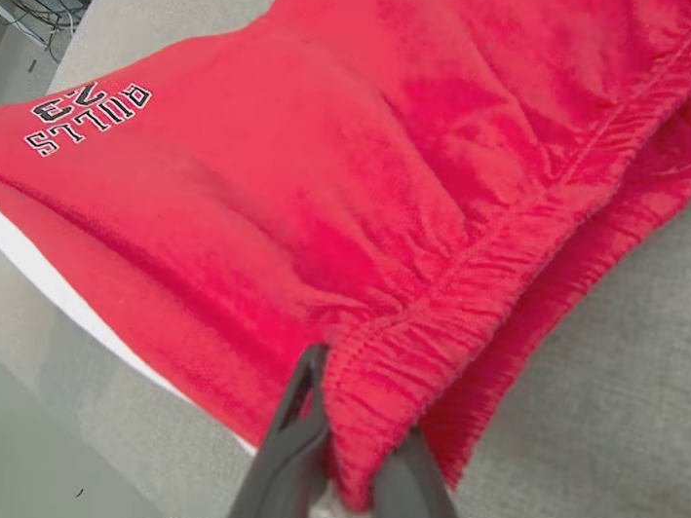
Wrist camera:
Point (x=644, y=300) appears at a camera distance of 158 mm.
The camera's distance to point (x=416, y=20) comes out to 204 mm.
In camera coordinates, point (x=564, y=471) has a depth of 154 mm.
From the viewpoint of this photo, point (x=568, y=82) is 173 mm away.
